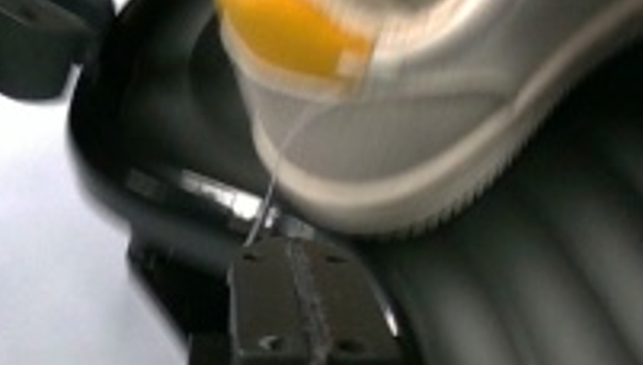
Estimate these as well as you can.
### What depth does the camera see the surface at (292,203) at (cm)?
I'd estimate 16.9 cm.

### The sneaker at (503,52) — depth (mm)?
The depth is 137 mm.

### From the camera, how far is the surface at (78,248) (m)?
Roughly 0.314 m.

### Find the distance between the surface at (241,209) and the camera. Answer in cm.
Close to 18.5 cm.

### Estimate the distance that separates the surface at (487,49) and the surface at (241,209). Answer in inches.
About 3.1 in apart.

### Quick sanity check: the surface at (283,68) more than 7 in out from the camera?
no

